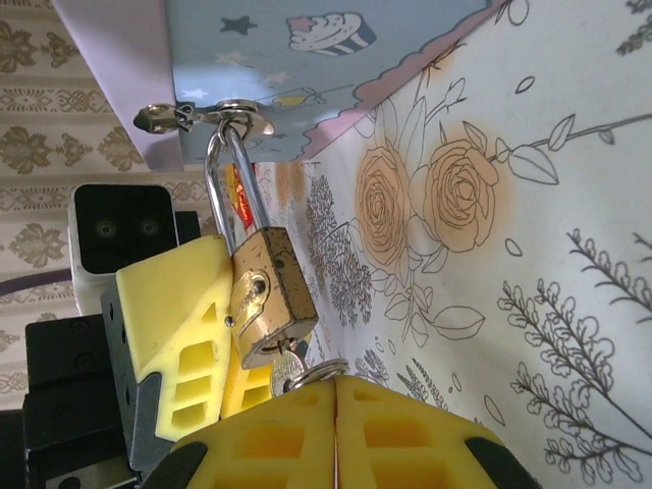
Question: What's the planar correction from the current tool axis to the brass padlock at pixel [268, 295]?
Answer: 1.5 centimeters to the left and 2.2 centimeters up

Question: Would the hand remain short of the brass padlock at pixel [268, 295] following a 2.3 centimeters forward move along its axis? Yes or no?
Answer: no

